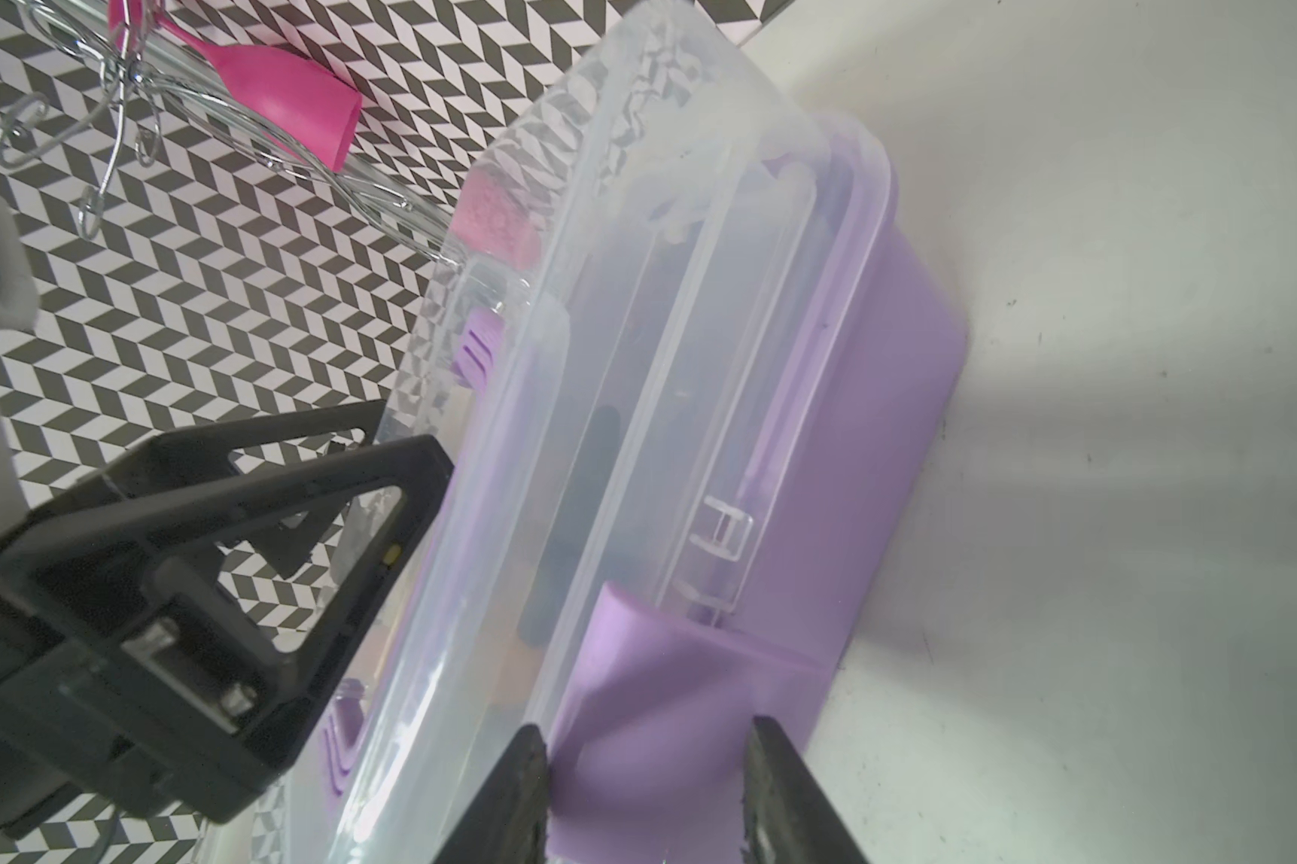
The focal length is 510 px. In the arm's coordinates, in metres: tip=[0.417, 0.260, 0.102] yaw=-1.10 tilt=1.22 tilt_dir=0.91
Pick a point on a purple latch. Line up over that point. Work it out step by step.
Purple latch: pixel (653, 680)
Where the gripper would land: (617, 745)
Error right in the picture ≈ 0.014 m
Error up in the picture ≈ 0.008 m
Picture right, in the arm's axes = (cos(yaw), sin(yaw)) = (cos(-1.10), sin(-1.10)) = (0.454, -0.891)
Picture up, in the arm's axes = (-sin(yaw), cos(yaw)) = (0.891, 0.454)
Move = error right * picture right + error up * picture up = 0.014 * (0.454, -0.891) + 0.008 * (0.891, 0.454) = (0.013, -0.009) m
New position = tip + move = (0.417, 0.260) + (0.013, -0.009) = (0.430, 0.251) m
Length of the move = sqrt(0.013^2 + (-0.009)^2) = 0.016 m
Lined up to begin with (within 0.02 m)? 0.016 < 0.02, so yes
